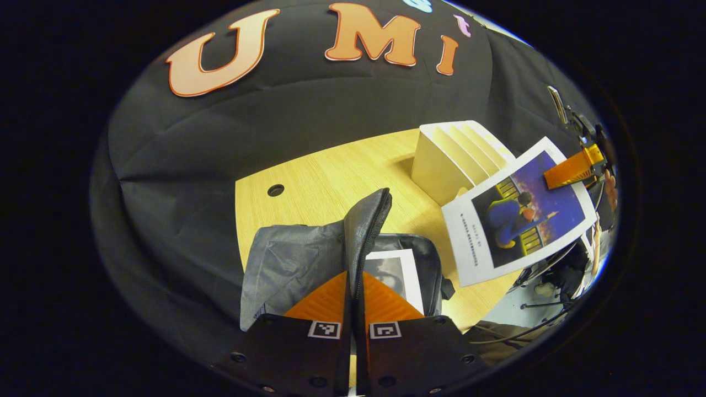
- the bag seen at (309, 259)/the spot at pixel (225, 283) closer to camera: bag seen at (309, 259)
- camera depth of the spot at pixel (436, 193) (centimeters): 47.7
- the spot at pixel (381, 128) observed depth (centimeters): 70.5
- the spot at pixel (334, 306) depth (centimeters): 8.8
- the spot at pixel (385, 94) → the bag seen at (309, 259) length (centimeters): 66.6
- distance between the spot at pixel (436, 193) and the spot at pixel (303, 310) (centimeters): 49.2
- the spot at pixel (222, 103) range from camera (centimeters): 32.5
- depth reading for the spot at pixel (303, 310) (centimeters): 8.2
